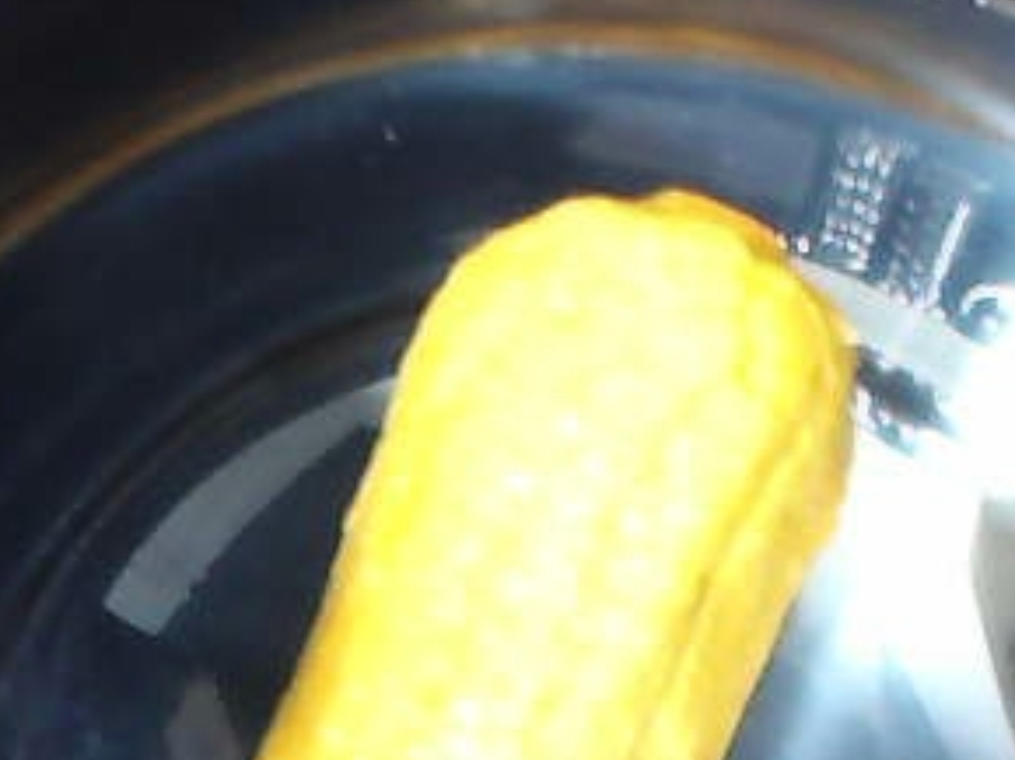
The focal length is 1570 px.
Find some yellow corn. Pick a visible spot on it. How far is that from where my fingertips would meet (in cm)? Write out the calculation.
Where the fingertips would meet: at (436, 524), depth ≈ 13.4 cm
Yellow corn: at (593, 513), depth ≈ 12.5 cm
Ahead = object depth - fingertip depth = 12.5 - 13.4 = -0.9 cm
Right of the fingertips ≈ 1.2 cm
Down from the fingertips ≈ -0.3 cm
Distance = √(ahead² + right² + down²) = √((-0.9)² + 1.2² + (-0.3)²) = 1.5 cm
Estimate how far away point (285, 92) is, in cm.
17.6
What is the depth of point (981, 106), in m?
0.160
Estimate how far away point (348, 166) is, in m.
0.180
